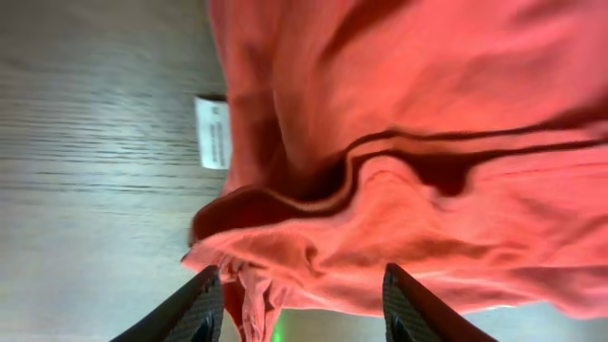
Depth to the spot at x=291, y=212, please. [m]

0.109

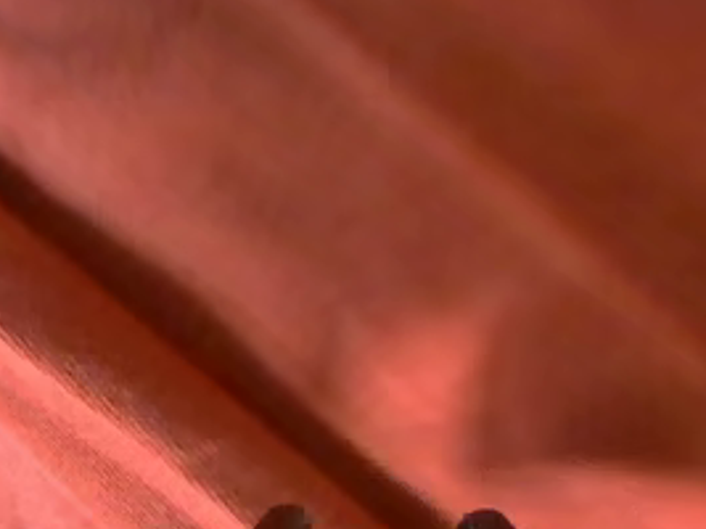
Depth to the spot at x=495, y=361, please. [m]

0.107

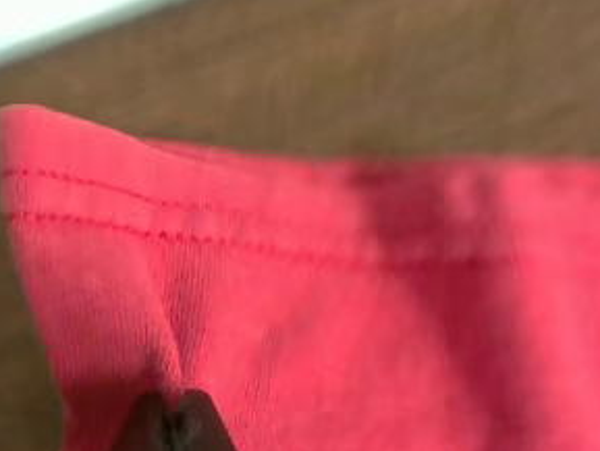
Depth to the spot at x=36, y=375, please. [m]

0.119

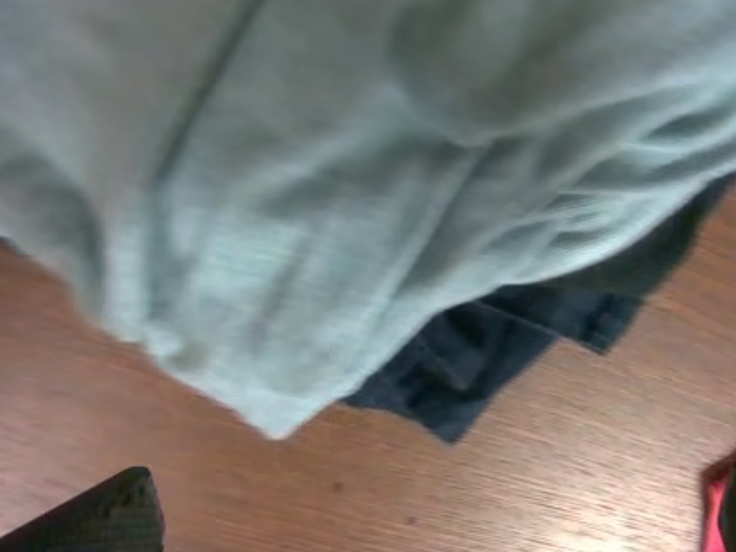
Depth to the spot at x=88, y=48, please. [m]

0.096

